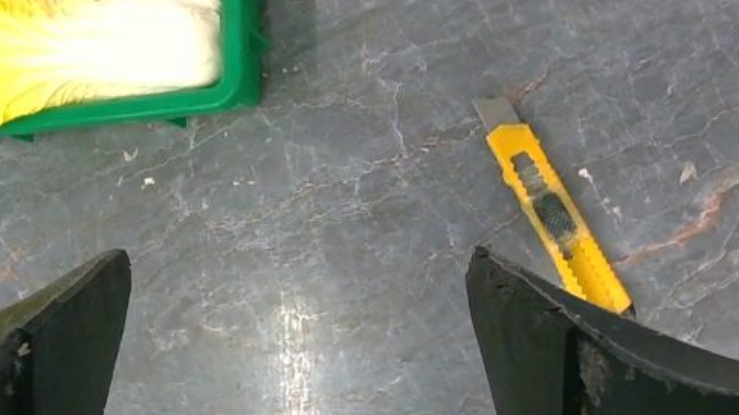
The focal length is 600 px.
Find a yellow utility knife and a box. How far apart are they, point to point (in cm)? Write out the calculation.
Yellow utility knife: at (585, 270), depth ≈ 30.2 cm
Box: at (238, 90), depth ≈ 32.0 cm
Offset in the image plane ≈ 20.1 cm
Depth offset = 32.0 − 30.2 = 1.8 cm
Total distance = √(offset in the image plane² + depth offset²) = √(20.1² + 1.8²) = 20.2 cm
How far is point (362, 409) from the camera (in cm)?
33.9
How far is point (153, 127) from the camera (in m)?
0.40
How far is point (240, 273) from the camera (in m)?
0.37
